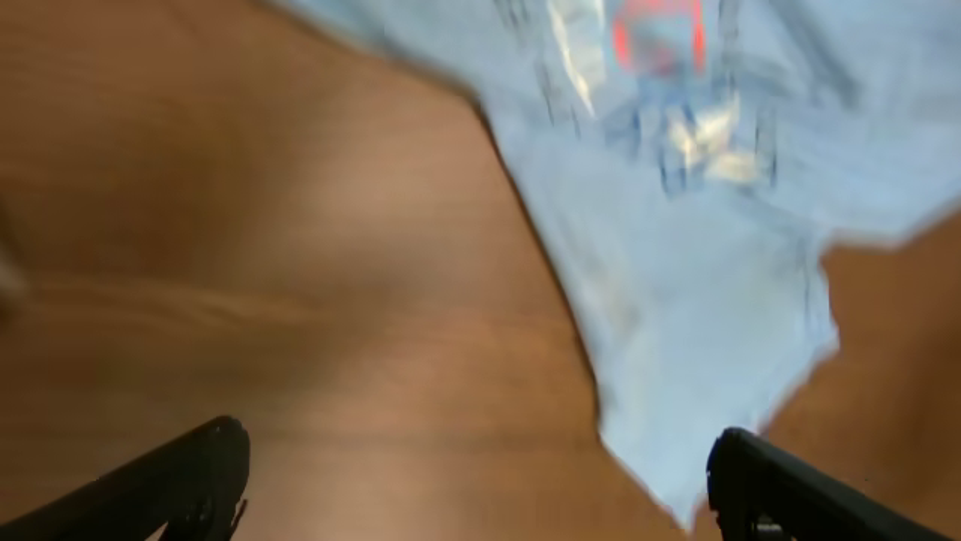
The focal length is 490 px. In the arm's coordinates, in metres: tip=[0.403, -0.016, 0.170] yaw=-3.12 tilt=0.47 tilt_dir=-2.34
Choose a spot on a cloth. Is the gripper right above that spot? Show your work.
Cloth: pixel (732, 137)
Where the gripper would land: (366, 293)
Offset right in the image ≈ 0.246 m
Offset up in the image ≈ 0.095 m
Image right, in the arm's axes = (cos(yaw), sin(yaw)) = (cos(-3.12), sin(-3.12)) = (-1.000, -0.022)
Image up, in the arm's axes = (-sin(yaw), cos(yaw)) = (0.022, -1.000)
Move = offset right * image right + offset up * image up = 0.246 * (-1.000, -0.022) + 0.095 * (0.022, -1.000) = (-0.244, -0.100) m
Goal = tip + move = (0.403, -0.016) + (-0.244, -0.100) = (0.159, -0.116) m
Distance to move = sqrt((-0.244)^2 + (-0.100)^2) = 0.264 m
Lined up (within 0.02 m)? 0.264 >= 0.02, so no
